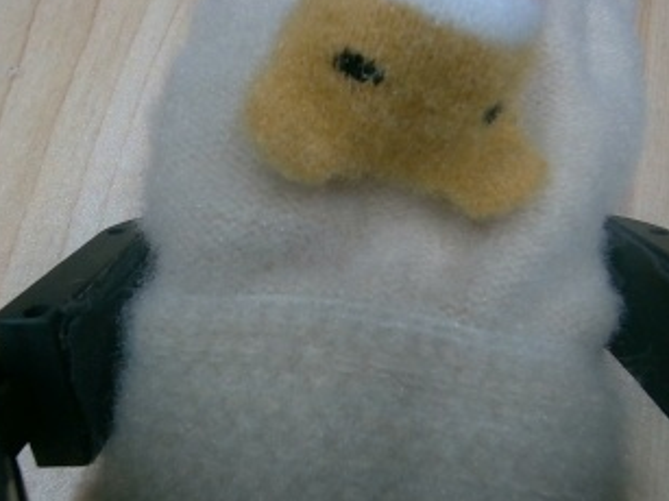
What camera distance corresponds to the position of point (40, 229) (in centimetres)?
10.2

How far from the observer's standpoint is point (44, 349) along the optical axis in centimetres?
6.1

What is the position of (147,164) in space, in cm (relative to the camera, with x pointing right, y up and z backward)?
(-4.2, 1.9, -10.7)

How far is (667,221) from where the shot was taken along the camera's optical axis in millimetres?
104

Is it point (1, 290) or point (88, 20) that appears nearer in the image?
point (1, 290)

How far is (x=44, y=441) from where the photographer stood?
66 mm

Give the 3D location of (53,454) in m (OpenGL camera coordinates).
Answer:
(-0.039, -0.029, -0.067)

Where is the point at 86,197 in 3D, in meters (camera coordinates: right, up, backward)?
(-0.054, 0.012, -0.104)

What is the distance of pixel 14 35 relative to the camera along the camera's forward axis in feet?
0.387

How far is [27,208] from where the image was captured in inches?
4.07

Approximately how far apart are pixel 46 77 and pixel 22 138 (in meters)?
0.017

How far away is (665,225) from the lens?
0.339 feet

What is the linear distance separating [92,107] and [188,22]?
0.032 meters

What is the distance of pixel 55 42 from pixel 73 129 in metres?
0.027

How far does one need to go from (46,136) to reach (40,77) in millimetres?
17

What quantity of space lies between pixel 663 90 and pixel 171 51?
0.123 meters

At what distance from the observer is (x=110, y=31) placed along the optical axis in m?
0.119

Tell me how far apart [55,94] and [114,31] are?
0.86 inches

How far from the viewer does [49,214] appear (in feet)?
0.337
